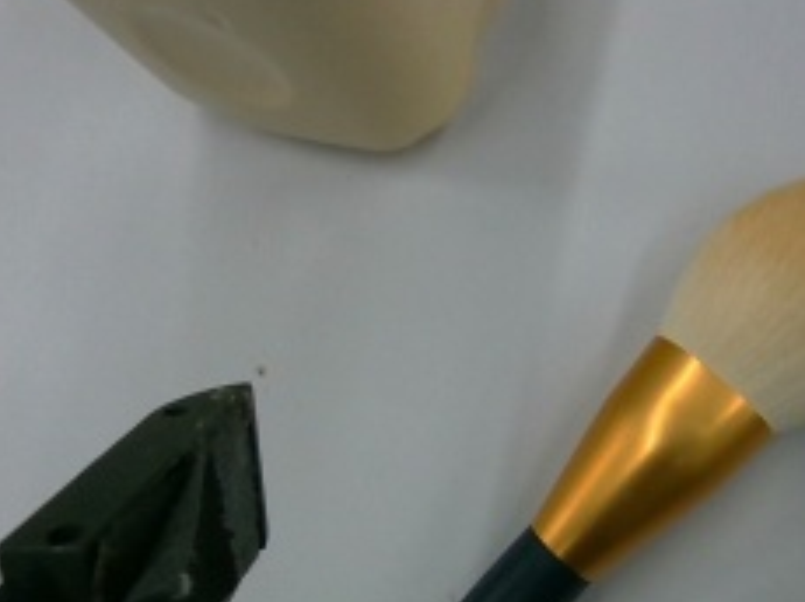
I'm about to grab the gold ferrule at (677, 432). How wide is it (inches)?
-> 0.9 inches.
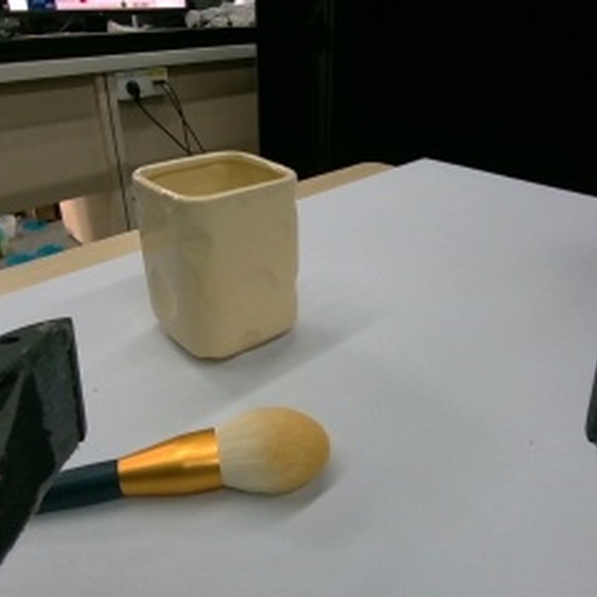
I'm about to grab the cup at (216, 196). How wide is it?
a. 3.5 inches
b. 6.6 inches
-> a
